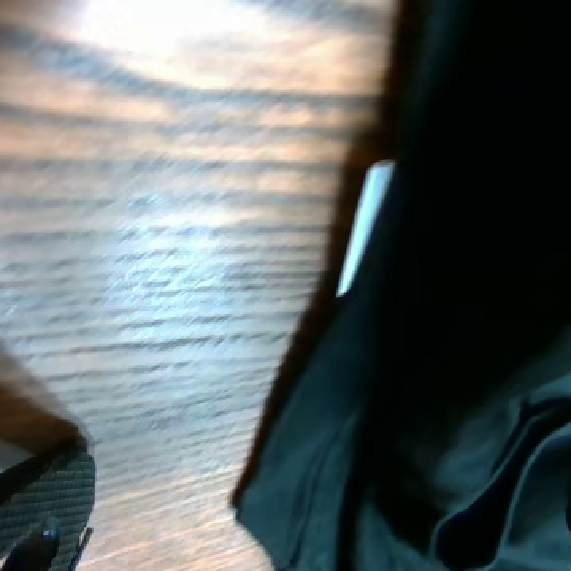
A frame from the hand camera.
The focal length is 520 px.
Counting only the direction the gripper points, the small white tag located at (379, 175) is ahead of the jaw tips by 1.7 centimetres.
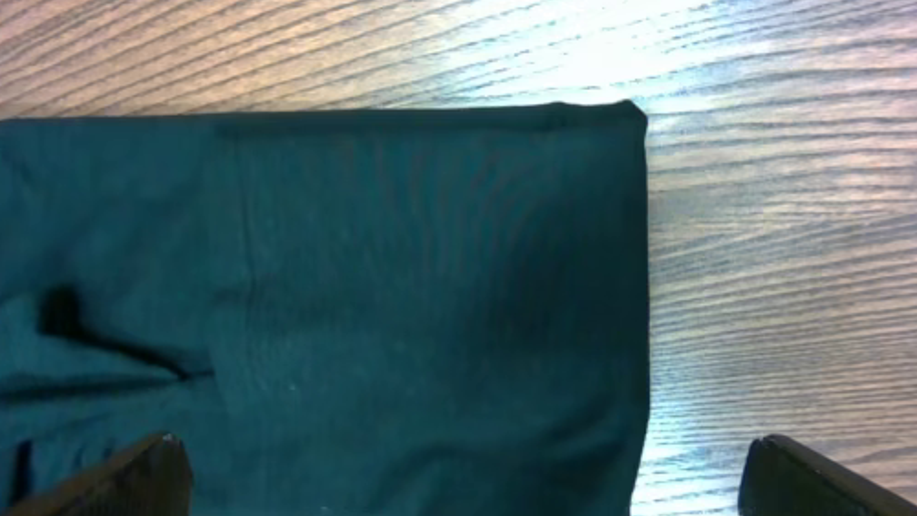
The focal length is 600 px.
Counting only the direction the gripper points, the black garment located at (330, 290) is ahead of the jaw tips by 16.3 centimetres.
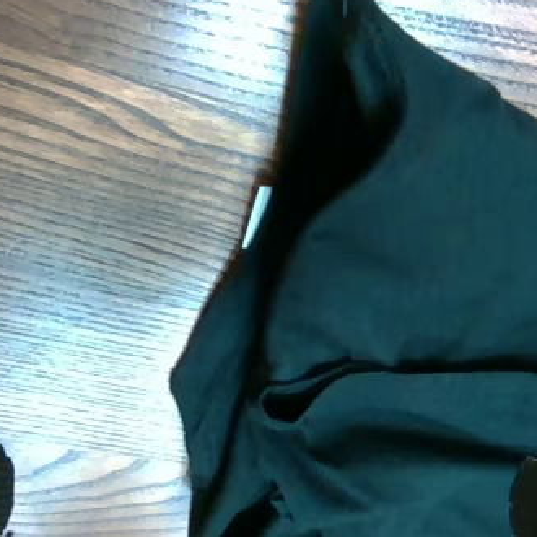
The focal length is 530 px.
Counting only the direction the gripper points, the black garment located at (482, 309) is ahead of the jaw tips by 13.8 centimetres.
